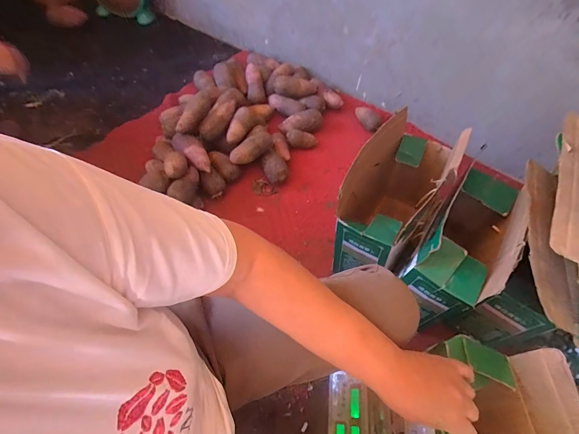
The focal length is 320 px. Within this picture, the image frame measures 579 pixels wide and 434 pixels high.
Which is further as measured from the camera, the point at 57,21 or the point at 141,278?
the point at 57,21

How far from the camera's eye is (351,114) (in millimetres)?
1225

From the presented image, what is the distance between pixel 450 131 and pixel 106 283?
121.2 cm

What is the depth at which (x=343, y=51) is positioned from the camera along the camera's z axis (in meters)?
1.155

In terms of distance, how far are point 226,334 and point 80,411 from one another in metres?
0.227

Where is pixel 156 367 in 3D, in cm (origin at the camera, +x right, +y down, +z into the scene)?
(-10.6, 11.9, 25.0)

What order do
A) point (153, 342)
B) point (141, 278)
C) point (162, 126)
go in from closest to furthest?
point (141, 278) < point (153, 342) < point (162, 126)

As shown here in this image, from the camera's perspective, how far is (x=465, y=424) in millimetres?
338

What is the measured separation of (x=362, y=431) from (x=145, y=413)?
0.574m

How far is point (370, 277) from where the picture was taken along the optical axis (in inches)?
16.91

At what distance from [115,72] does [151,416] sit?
1224 mm

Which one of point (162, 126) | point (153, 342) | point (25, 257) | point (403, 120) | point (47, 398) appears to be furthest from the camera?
point (162, 126)

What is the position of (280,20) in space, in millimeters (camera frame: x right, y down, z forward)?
(-30, -673, 1081)

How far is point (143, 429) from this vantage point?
0.775ft

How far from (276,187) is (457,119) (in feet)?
2.210

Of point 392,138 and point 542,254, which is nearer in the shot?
point 542,254

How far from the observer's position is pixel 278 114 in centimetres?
113.9

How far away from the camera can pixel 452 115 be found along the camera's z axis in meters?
1.095

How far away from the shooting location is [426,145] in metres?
0.817

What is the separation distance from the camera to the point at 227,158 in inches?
37.93

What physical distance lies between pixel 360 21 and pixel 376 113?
30.7 cm

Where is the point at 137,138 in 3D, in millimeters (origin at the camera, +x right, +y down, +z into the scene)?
(-482, -248, 1001)

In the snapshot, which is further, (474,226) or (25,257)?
(474,226)
